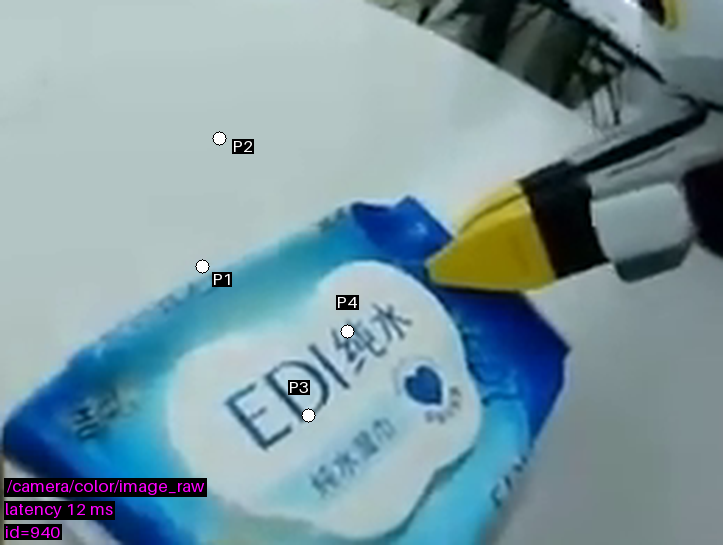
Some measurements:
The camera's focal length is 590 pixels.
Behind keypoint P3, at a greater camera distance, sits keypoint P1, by 15.0 cm.
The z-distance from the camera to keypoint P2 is 39.9 cm.
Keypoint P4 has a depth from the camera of 18.1 cm.
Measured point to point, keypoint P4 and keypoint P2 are 26.3 cm apart.
